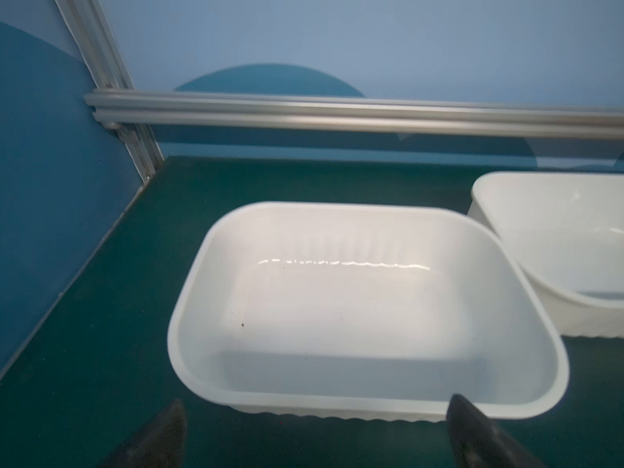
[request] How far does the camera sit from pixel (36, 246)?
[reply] about 263 millimeters
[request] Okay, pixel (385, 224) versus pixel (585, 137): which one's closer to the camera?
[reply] pixel (385, 224)
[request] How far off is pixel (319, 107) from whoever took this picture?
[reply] about 341 millimeters
